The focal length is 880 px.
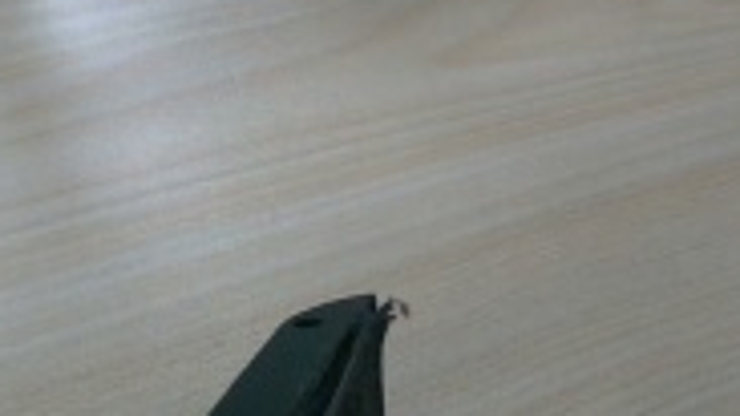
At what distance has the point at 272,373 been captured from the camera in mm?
84

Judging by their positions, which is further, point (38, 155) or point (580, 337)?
point (38, 155)

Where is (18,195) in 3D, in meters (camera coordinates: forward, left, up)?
(0.179, 0.063, 0.001)

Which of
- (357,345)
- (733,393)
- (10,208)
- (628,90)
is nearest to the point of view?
(357,345)

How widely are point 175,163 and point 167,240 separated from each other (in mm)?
21

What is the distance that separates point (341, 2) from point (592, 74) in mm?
65

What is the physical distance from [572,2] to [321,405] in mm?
176

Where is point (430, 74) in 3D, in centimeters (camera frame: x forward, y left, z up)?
(20.7, -1.5, 3.0)

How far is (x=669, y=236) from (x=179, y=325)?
0.305 feet

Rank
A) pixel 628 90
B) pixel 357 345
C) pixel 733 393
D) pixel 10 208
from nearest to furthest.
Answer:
pixel 357 345 → pixel 733 393 → pixel 10 208 → pixel 628 90

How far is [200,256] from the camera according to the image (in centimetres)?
16.7

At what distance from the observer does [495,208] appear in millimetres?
176

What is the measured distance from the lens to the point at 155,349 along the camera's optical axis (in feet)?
0.500

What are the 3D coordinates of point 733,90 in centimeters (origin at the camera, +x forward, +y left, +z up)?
(20.4, -8.8, 2.9)

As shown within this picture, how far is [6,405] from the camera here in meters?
0.145

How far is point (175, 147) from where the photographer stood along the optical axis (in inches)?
7.44

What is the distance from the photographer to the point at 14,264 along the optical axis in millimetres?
167

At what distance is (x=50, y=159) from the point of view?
0.186m

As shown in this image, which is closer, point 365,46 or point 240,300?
point 240,300

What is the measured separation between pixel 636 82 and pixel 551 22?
3.0 cm

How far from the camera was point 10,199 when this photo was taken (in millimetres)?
178

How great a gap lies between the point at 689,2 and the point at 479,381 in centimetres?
13.9
